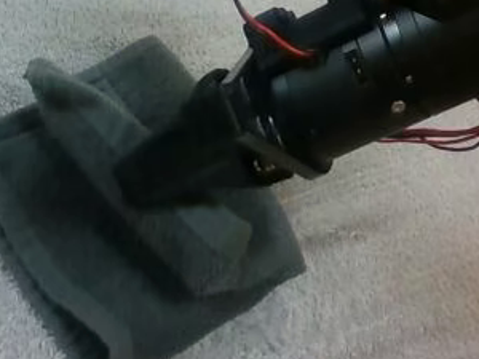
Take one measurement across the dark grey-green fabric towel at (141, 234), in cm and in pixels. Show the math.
Real size ≈ 13.4 cm
Endpoints: (29, 69), (207, 332)
Size in pixels = √((207 − 29)² + (332 − 69)²) = 318 px
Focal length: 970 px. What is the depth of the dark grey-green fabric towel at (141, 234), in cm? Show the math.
Depth = focal length × real size ÷ size in pixels = 970 × 13.4 ÷ 318 = 40.9 cm
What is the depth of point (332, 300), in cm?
47.8
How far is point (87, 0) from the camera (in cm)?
48.7
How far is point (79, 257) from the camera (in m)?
0.394
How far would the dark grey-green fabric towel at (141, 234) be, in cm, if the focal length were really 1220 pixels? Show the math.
Depth = focal length × real size ÷ size in pixels = 1220 × 13.4 ÷ 318 = 51.4 cm
